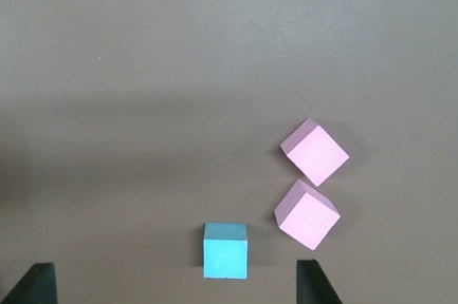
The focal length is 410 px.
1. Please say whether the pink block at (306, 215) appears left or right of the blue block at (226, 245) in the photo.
Right
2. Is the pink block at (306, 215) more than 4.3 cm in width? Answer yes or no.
Yes
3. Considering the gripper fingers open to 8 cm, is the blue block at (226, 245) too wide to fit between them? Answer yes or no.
No
